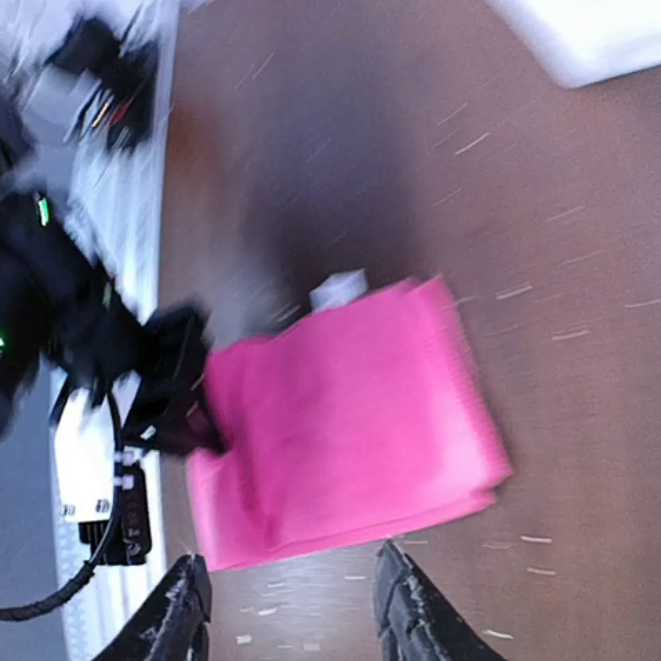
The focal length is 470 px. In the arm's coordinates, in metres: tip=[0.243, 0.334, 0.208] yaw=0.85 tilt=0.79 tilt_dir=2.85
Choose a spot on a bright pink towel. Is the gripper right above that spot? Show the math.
Bright pink towel: pixel (353, 420)
Where the gripper would land: (415, 501)
Gap right in the picture ≈ -0.038 m
Gap up in the picture ≈ 0.052 m
Picture right, in the arm's axes = (cos(yaw), sin(yaw)) = (cos(0.85), sin(0.85)) = (0.660, 0.751)
Picture up, in the arm's axes = (-sin(yaw), cos(yaw)) = (-0.751, 0.660)
Move = gap right × picture right + gap up × picture up = -0.038 × (0.660, 0.751) + 0.052 × (-0.751, 0.660) = (-0.064, 0.006) m
Goal = tip + move = (0.243, 0.334) + (-0.064, 0.006) = (0.179, 0.340) m
Distance to move = √((-0.064)² + 0.006²) = 0.064 m
Lined up (within 0.02 m)? 0.064 ≥ 0.02, so no
